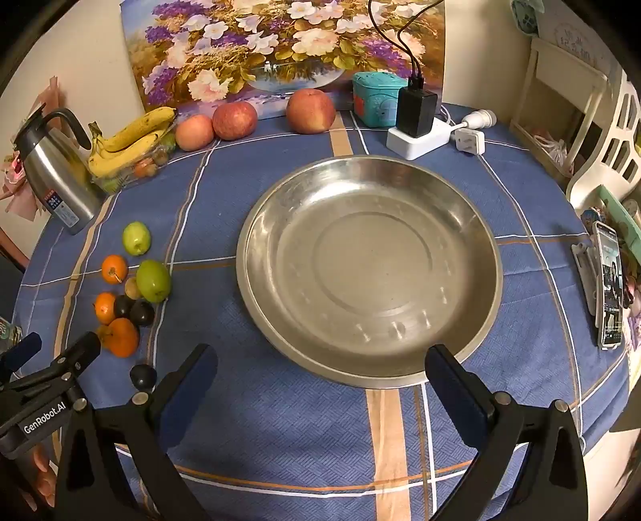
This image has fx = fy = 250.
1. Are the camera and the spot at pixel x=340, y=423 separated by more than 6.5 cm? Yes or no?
Yes
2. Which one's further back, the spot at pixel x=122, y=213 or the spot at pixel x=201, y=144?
The spot at pixel x=201, y=144
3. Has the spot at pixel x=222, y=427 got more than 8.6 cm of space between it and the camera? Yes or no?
Yes
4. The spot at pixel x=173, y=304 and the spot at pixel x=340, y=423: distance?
Roughly 18.8 cm
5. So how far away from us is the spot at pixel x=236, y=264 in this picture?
Roughly 19.1 cm
